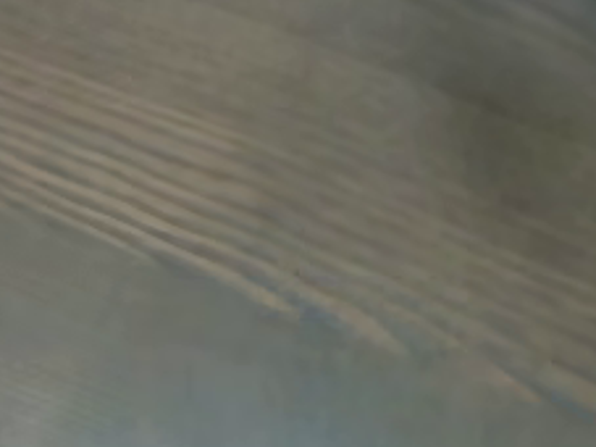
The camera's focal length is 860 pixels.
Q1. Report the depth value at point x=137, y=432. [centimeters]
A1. 44.0

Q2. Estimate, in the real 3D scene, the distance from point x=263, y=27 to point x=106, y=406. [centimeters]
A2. 21.5

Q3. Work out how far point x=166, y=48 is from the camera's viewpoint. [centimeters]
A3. 48.8

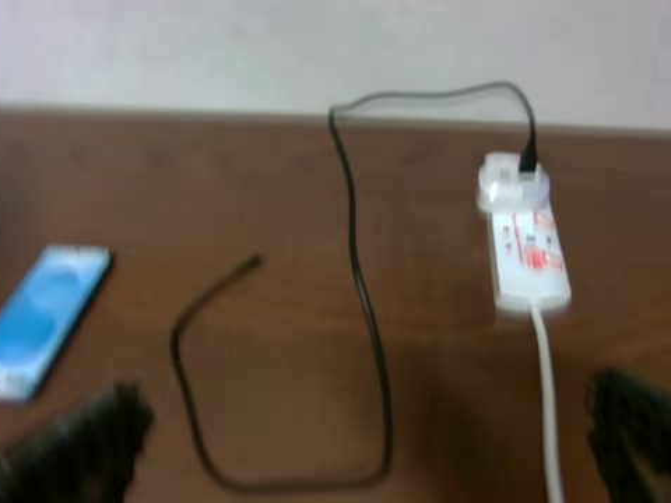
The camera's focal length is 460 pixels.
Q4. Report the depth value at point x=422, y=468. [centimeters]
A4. 32.1

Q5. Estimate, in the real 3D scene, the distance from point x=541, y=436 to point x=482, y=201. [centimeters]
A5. 22.3

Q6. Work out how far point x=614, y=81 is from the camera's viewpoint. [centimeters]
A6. 54.8

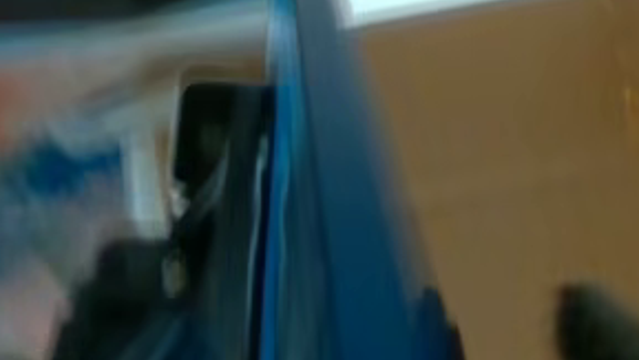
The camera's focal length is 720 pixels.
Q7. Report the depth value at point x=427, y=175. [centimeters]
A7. 85.0

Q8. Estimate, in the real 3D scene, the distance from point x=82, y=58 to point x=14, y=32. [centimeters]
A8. 8.8

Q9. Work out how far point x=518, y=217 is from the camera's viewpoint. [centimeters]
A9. 83.2

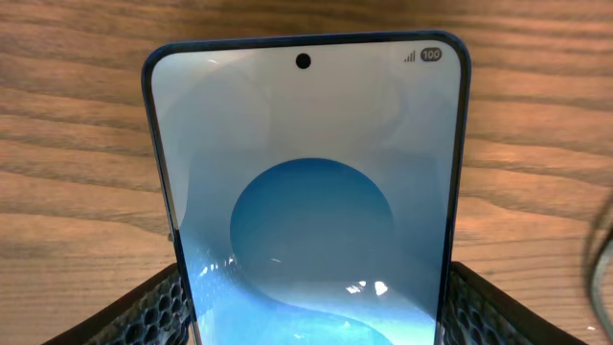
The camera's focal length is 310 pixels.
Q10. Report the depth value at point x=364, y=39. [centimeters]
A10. 6.7

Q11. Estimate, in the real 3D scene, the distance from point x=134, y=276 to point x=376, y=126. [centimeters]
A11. 12.1

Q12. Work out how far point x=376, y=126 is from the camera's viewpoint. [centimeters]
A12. 7.2

